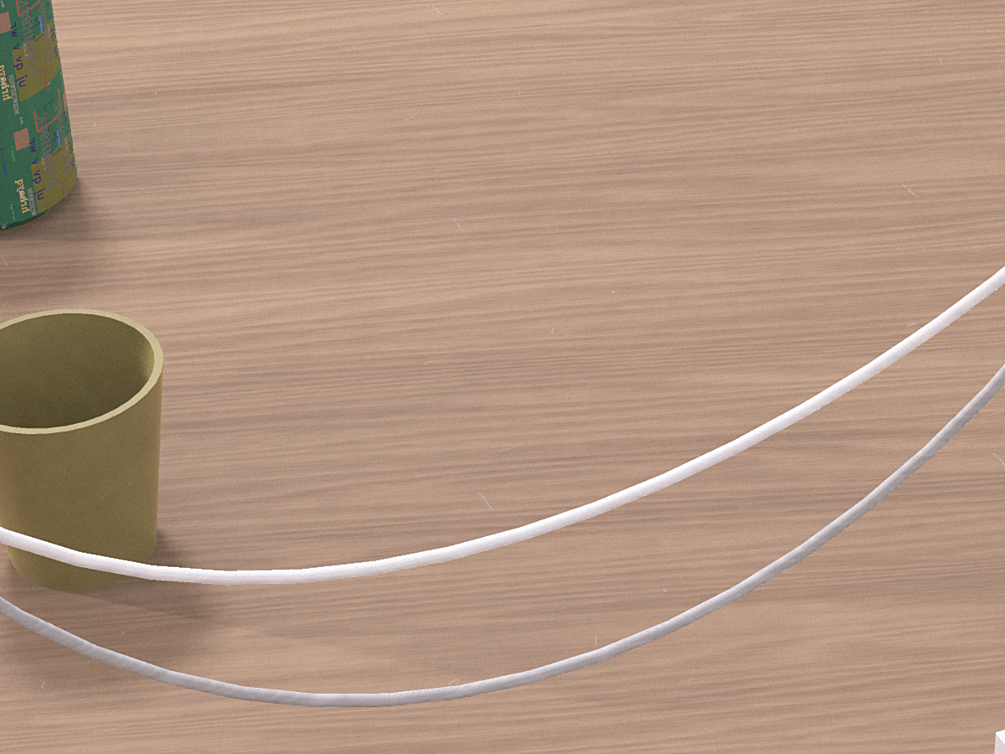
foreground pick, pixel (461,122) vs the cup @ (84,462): The cup @ (84,462)
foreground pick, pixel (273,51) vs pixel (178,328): Pixel (178,328)
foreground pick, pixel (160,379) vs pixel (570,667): Pixel (570,667)
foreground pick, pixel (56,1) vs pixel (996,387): Pixel (996,387)
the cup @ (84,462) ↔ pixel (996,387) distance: 34.8 centimetres
